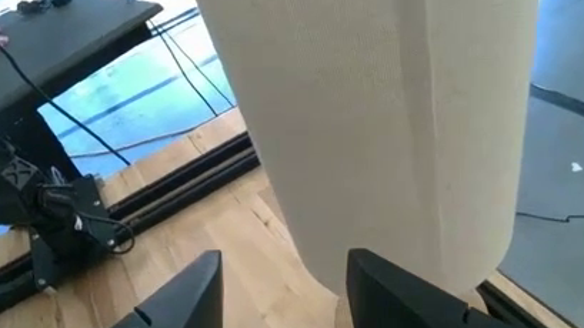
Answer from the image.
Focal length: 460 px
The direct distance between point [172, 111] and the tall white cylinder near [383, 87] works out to 257.0 centimetres.
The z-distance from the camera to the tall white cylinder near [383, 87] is 18.6 centimetres.
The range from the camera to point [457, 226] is 25.1 centimetres.
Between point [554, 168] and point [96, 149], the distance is 218.2 centimetres.
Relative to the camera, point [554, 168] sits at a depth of 171.0 centimetres.
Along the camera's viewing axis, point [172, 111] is 263.5 centimetres out.
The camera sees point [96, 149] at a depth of 251.7 centimetres.
